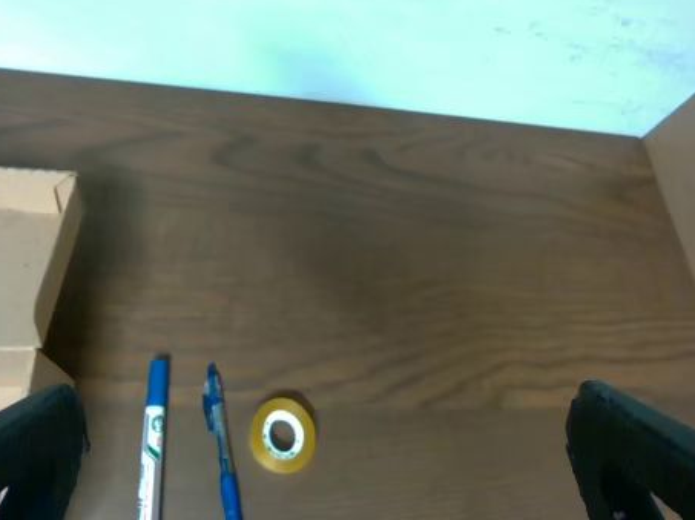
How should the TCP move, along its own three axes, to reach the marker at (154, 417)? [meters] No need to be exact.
Using the gripper's own axes, the move from the fingertips to the marker at (154, 417) is 0.14 meters left, 0.22 meters down and 0.23 meters forward.
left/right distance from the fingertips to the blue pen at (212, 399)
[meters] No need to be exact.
My estimate is 0.09 meters left.
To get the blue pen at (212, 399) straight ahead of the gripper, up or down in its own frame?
In the gripper's frame, pointing straight at the blue pen at (212, 399) requires the gripper to move down.
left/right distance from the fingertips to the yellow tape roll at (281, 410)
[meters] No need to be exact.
My estimate is 0.04 meters left.
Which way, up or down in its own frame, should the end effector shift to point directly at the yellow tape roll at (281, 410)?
In the gripper's own frame, the vertical direction toward the yellow tape roll at (281, 410) is down.
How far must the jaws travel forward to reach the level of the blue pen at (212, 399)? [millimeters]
255 millimeters.
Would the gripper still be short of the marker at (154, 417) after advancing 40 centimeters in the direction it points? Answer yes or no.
no
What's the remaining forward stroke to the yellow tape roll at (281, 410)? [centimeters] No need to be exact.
The yellow tape roll at (281, 410) is 25 centimeters ahead.
